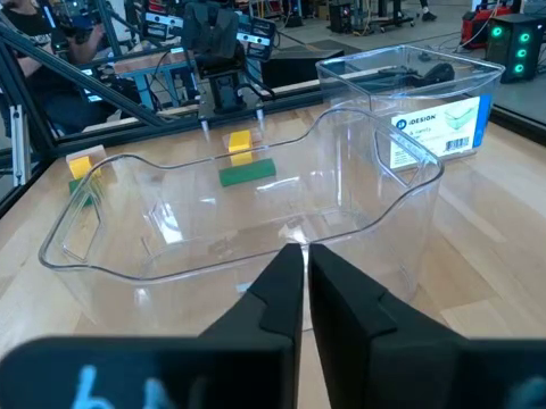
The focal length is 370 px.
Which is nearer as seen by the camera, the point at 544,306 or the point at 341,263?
the point at 341,263

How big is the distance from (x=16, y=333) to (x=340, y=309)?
342 mm

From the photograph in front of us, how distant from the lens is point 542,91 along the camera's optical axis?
9.518ft

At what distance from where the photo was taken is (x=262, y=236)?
1.249 feet

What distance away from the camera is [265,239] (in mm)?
375

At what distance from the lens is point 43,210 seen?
51.1 cm

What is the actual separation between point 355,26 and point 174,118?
510.9cm

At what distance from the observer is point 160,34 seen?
527 millimetres

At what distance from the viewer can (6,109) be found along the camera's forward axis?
64.9cm

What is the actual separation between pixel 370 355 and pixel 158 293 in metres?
0.221

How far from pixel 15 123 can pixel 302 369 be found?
25.90 inches

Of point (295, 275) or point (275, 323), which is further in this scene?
point (295, 275)

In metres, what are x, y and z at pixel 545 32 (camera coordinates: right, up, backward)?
(2.260, 1.428, -3.028)

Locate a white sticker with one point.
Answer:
(431,120)

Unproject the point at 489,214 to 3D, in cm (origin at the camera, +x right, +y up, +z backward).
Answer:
(20.8, -0.9, -35.3)

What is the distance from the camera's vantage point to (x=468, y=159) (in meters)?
0.449

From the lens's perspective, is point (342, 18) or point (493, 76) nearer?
point (493, 76)

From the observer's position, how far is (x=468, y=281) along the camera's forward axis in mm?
285
